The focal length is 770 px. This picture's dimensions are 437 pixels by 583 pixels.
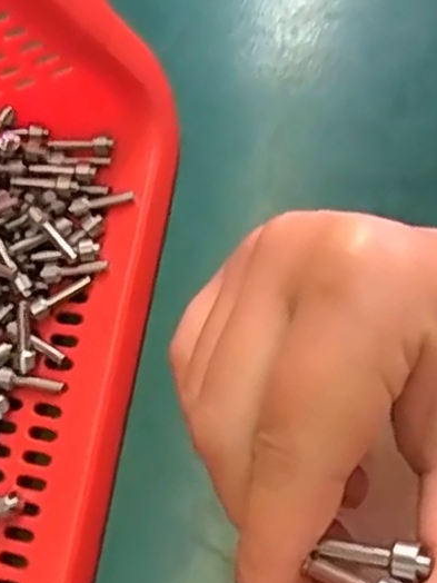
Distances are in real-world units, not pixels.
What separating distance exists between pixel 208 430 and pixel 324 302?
0.04 m

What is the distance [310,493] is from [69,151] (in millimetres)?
159

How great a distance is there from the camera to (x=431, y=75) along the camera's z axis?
0.915 feet

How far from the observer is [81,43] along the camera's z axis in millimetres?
226

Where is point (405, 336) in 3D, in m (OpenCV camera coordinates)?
(0.035, 0.008, 0.147)

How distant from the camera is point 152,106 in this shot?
0.26 metres

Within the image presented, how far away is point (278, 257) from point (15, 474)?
0.13m

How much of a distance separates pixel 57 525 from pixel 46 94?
0.14 m

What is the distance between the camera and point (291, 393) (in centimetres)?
15.1

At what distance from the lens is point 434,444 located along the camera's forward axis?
0.16m

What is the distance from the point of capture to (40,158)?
0.850ft

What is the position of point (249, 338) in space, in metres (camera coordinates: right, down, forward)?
(0.006, 0.010, 0.163)

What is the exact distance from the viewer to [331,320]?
0.487ft

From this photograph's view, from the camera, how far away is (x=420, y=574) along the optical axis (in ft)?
0.48

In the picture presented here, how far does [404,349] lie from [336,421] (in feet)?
0.06

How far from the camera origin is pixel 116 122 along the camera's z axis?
0.848ft

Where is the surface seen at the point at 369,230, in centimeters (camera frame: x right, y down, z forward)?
(3.0, -1.2, 15.2)
